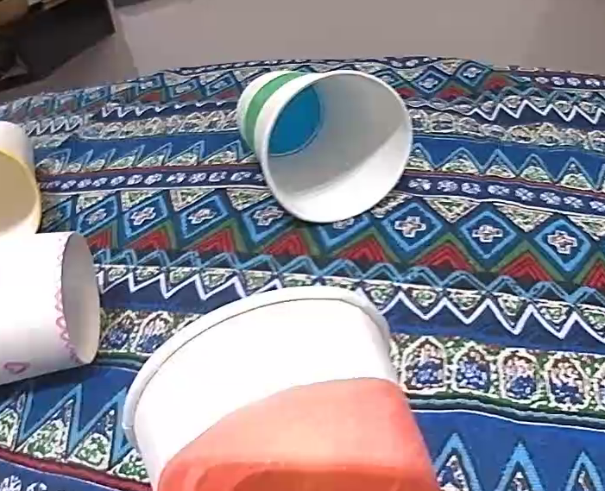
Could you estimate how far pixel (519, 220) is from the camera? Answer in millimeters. 250 millimeters.
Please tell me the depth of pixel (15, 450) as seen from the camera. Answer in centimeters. 17.5 centimeters.
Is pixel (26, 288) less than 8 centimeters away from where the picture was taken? No.
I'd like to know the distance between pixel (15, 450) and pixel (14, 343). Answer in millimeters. 43 millimeters.
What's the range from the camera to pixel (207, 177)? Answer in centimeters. 31.9 centimeters.
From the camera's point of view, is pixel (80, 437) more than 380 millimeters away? No.
